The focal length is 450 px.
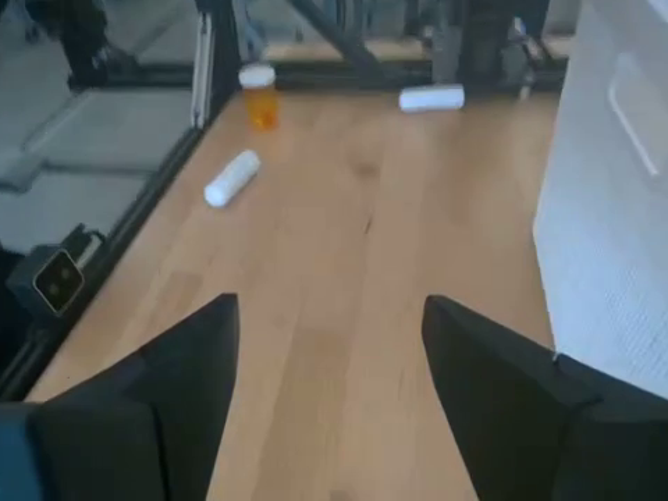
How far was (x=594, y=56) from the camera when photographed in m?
0.276

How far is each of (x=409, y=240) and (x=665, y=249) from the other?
239mm

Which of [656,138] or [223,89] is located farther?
[223,89]

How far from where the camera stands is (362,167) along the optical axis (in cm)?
50.9

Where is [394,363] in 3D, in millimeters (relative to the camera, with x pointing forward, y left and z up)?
(327, -42, -81)

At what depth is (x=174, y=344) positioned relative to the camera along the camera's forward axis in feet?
0.251

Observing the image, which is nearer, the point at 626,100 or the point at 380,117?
the point at 626,100

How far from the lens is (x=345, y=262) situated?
0.402 m

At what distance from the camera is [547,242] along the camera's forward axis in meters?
0.373

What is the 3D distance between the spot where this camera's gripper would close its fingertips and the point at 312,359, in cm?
23.0

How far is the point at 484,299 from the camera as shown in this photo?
0.368 m

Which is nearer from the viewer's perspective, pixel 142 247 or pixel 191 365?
pixel 191 365

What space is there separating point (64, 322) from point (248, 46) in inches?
19.60

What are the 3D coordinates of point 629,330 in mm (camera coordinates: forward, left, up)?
(221, -136, -37)

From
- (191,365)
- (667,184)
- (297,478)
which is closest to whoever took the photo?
(191,365)

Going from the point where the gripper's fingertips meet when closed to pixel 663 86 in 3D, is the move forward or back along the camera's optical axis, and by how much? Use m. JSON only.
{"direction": "forward", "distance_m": 0.084}

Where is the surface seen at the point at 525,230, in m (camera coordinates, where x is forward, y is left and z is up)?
(0.425, -0.172, 0.018)

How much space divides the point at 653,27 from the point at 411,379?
23.1 centimetres

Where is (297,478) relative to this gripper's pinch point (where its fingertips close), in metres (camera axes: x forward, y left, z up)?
(0.160, 0.023, -0.118)

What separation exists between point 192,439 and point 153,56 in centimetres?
77.9

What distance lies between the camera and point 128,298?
1.244 ft

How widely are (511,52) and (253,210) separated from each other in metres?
0.396

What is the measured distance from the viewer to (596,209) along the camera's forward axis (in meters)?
0.269

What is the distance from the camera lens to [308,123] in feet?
1.938

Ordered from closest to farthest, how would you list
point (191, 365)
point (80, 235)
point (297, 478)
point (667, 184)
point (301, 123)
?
point (191, 365) → point (667, 184) → point (297, 478) → point (80, 235) → point (301, 123)

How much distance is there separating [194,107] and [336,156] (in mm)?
228

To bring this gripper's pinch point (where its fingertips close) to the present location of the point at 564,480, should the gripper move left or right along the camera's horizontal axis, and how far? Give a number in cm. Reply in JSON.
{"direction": "right", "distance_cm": 3.1}
